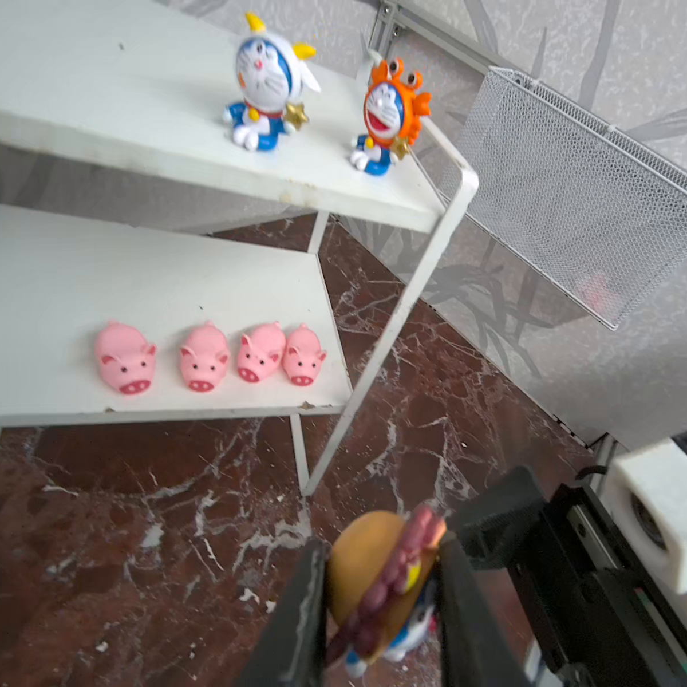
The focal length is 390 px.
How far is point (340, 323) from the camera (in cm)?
63.9
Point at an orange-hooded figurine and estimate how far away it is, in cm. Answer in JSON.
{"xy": [396, 108], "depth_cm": 19.3}
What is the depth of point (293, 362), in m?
0.31
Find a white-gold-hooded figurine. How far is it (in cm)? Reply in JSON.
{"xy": [274, 72], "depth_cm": 16.1}
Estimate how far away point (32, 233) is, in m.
0.32
